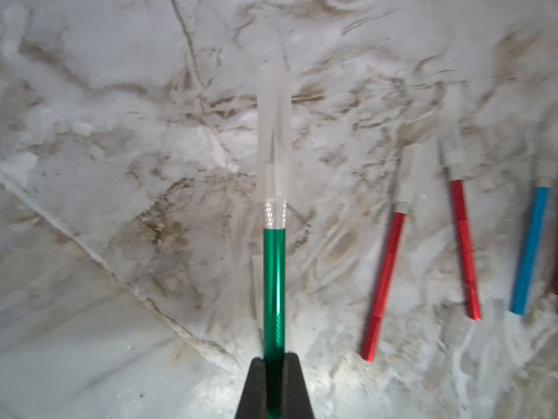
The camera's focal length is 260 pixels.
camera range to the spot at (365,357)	0.17 meters
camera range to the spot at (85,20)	0.15 meters
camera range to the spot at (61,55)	0.15 meters
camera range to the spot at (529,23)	0.24 meters
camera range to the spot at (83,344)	0.13 meters
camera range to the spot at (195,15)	0.17 meters
